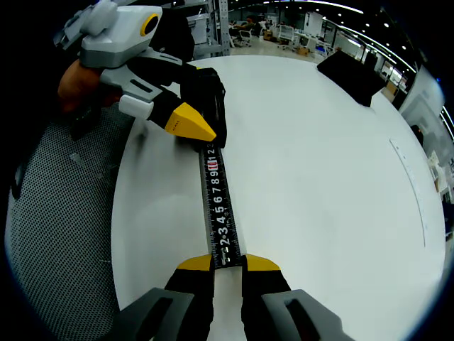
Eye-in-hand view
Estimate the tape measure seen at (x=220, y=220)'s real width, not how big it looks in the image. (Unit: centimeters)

2.4 centimeters

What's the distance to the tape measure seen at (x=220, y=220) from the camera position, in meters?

0.123 meters

